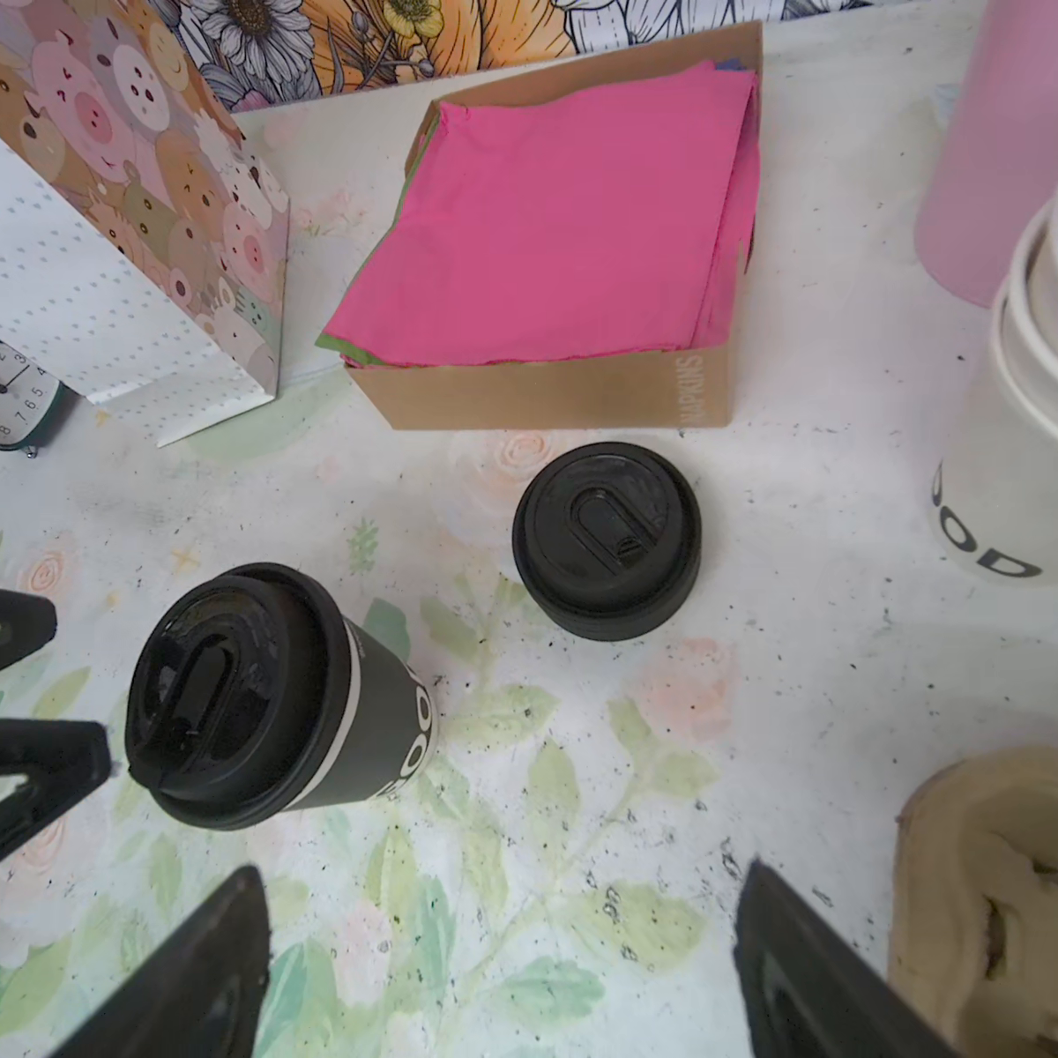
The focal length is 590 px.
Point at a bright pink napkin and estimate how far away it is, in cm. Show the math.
Position in the image: (573, 211)
Endpoints: (387, 234), (754, 199)
Apparent size = sqrt((754 - 387)^2 + (234 - 199)^2) = 369 px
Actual size ≈ 21.3 cm
Depth = focal length * actual size / apparent size = 590 * 21.3 / 369 = 34.1 cm
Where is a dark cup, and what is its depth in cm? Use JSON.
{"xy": [279, 714], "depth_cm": 19.2}
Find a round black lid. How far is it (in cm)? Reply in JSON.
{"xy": [608, 509], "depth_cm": 27.5}
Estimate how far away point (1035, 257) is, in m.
0.16
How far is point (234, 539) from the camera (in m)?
0.40
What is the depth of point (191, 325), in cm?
36.3
